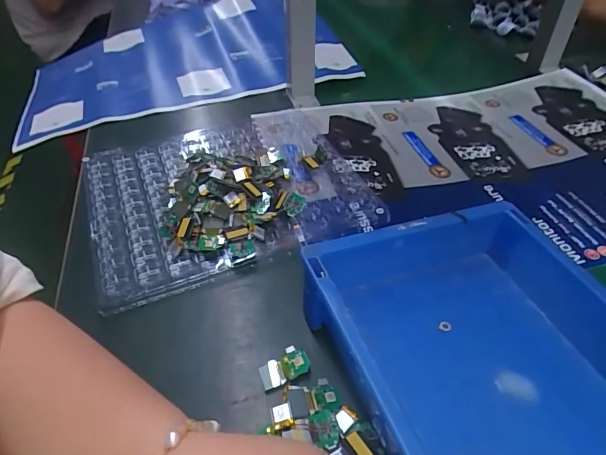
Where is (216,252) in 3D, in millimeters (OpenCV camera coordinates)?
(-85, 24, 422)

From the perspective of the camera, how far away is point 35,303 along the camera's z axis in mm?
317

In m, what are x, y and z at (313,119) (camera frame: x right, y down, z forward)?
(0.015, -0.158, 0.627)

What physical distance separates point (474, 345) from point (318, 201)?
0.224 m

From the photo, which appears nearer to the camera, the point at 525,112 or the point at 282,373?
the point at 282,373

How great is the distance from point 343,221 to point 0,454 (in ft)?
1.092

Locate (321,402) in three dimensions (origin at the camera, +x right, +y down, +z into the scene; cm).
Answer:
(1.4, 12.8, 31.4)

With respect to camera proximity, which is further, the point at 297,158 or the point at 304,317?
the point at 297,158

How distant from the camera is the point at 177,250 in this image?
421 millimetres

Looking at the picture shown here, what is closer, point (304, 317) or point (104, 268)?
point (304, 317)

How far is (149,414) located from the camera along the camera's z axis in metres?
0.249

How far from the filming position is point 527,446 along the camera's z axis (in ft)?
0.925

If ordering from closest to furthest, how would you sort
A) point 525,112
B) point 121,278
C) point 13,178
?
point 121,278, point 525,112, point 13,178

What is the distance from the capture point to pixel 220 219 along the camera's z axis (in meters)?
0.437

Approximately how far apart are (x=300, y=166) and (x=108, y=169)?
237mm

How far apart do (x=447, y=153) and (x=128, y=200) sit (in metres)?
0.420

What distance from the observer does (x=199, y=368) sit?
0.341 metres

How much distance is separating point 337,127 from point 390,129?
0.264 ft

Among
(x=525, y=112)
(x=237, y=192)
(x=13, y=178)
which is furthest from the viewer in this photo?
(x=13, y=178)

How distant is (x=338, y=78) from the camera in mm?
744

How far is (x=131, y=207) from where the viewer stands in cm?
48.1

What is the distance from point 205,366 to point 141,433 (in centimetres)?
10.6

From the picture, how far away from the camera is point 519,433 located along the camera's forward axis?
0.288 m
